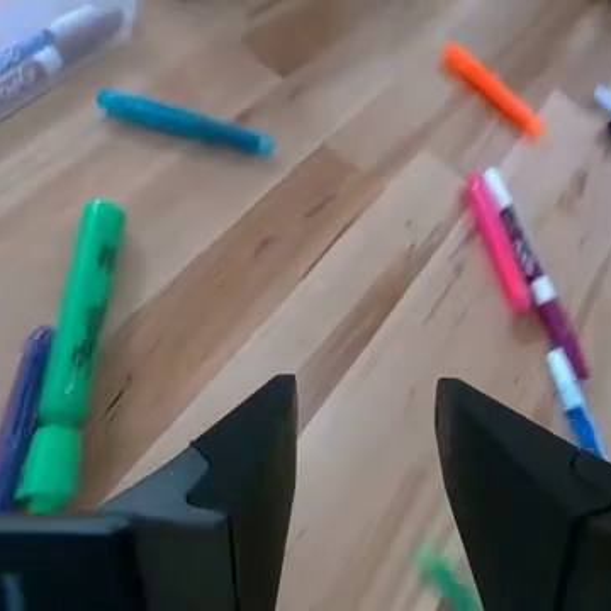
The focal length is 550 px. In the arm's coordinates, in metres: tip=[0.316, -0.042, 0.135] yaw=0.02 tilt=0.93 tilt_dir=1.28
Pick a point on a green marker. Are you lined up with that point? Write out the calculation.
Green marker: pixel (78, 347)
Going straight down, the gripper lands at: (226, 515)
Error right in the image ≈ -0.066 m
Error up in the image ≈ 0.054 m
Image right, in the arm's axes = (cos(yaw), sin(yaw)) = (cos(0.02), sin(0.02)) = (1.000, 0.020)
Image up, in the arm's axes = (-sin(yaw), cos(yaw)) = (-0.020, 1.000)
Move = error right × image right + error up × image up = -0.066 × (1.000, 0.020) + 0.054 × (-0.020, 1.000) = (-0.067, 0.053) m
Goal = tip + move = (0.316, -0.042) + (-0.067, 0.053) = (0.249, 0.011) m
Distance to move = √((-0.067)² + 0.053²) = 0.085 m
Lined up (within 0.02 m)? 0.085 ≥ 0.02, so no
